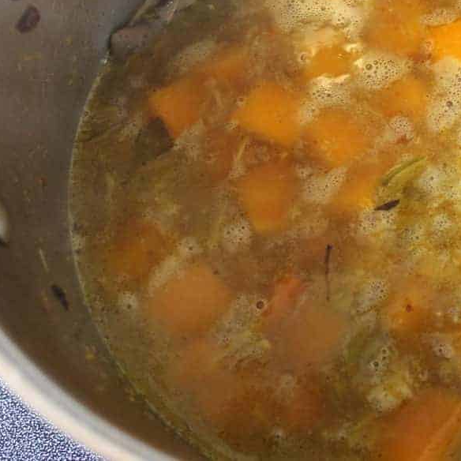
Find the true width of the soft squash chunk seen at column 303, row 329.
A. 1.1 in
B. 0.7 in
A. 1.1 in
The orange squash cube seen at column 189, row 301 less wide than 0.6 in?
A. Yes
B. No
B. No
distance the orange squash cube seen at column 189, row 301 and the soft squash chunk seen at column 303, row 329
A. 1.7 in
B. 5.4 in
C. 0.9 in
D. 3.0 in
A. 1.7 in
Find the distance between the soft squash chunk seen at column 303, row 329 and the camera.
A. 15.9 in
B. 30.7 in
A. 15.9 in
